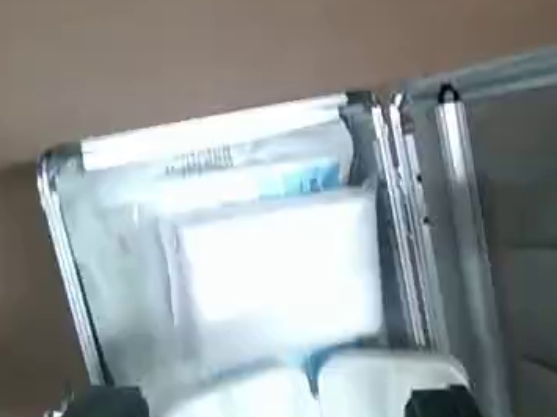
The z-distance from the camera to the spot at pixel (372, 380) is 0.310 m.
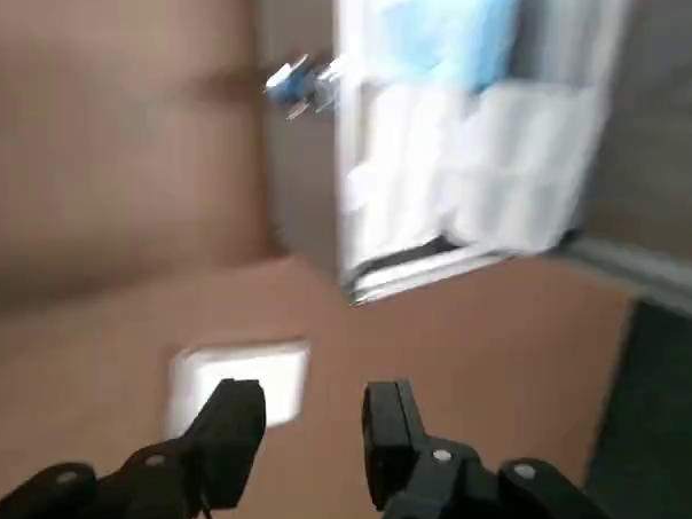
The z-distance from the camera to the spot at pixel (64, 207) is 0.274 m.
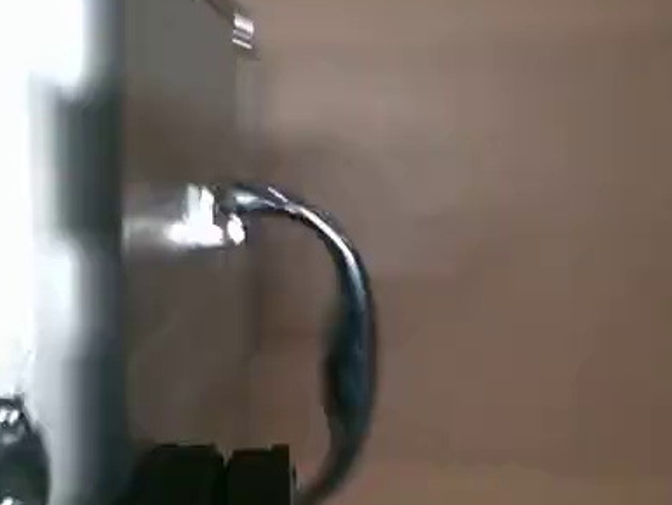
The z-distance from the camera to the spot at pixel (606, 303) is 0.441 m.
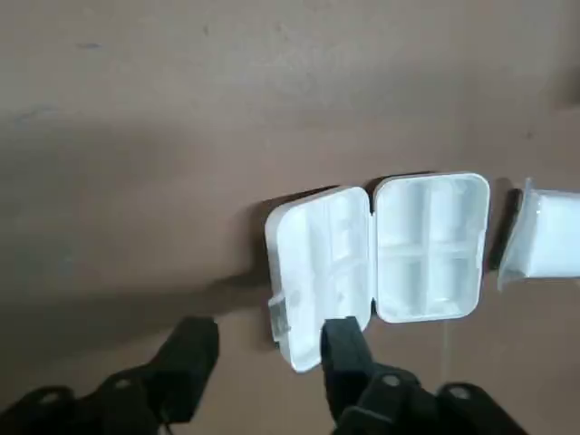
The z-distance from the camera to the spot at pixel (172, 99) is 0.187 m.
